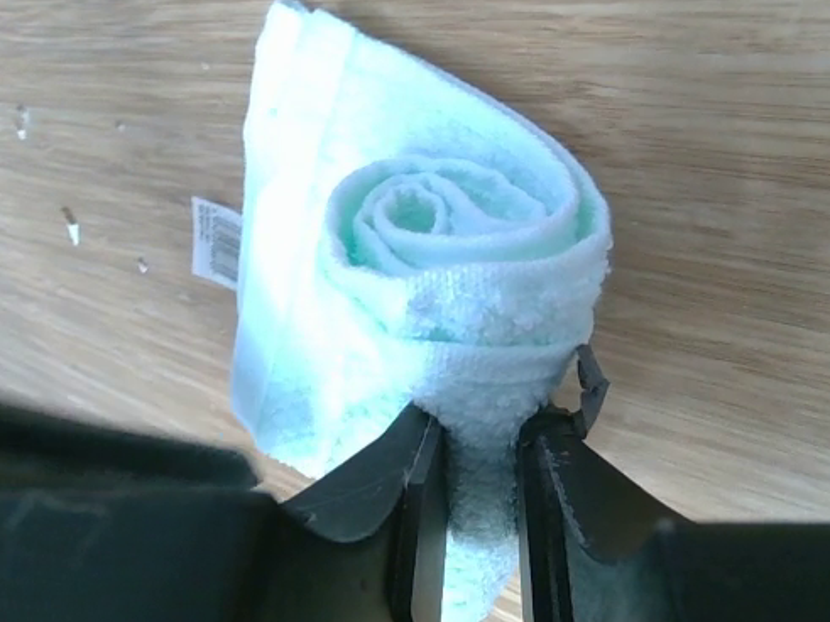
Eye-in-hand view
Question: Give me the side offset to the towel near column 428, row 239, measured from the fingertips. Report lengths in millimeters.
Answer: left: 9

